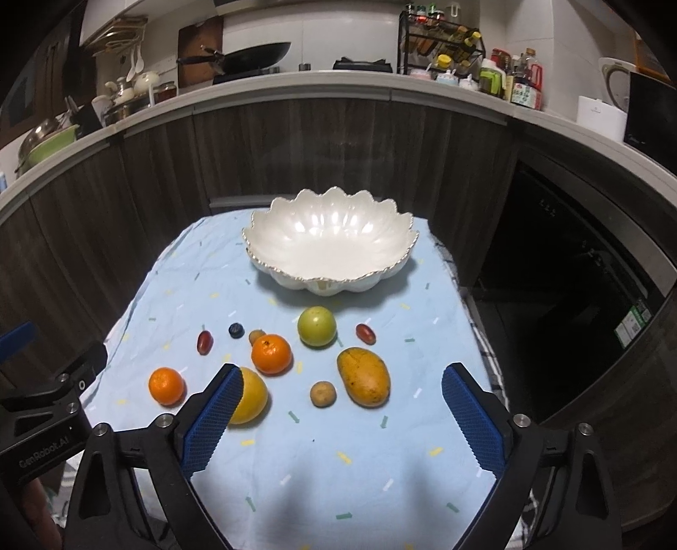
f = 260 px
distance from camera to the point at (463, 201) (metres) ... 0.74
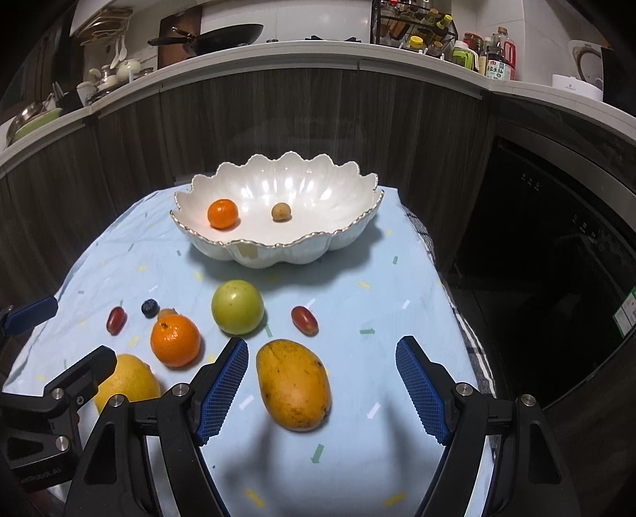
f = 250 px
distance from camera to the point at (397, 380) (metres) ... 0.18
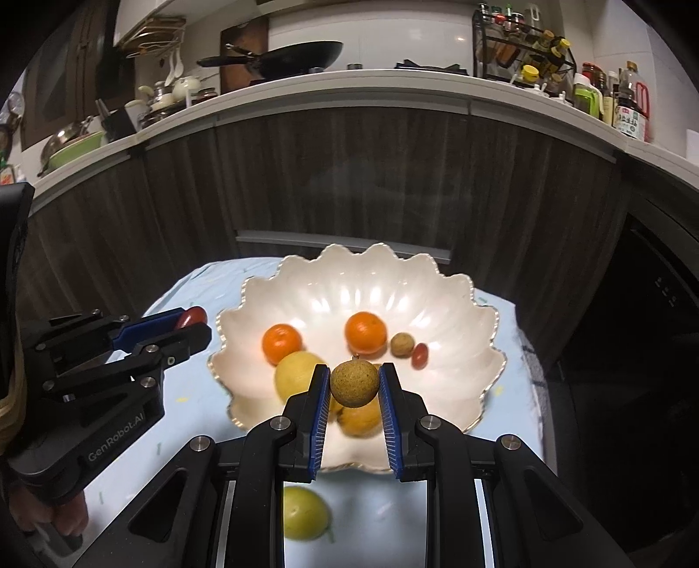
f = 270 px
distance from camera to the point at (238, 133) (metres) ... 0.52
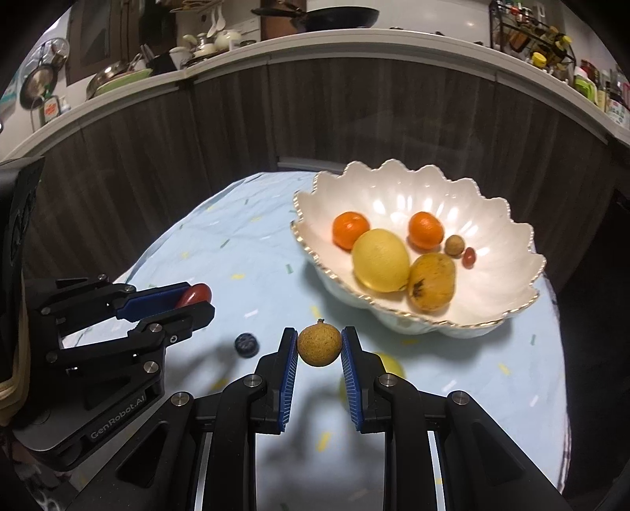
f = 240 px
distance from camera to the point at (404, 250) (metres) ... 0.21
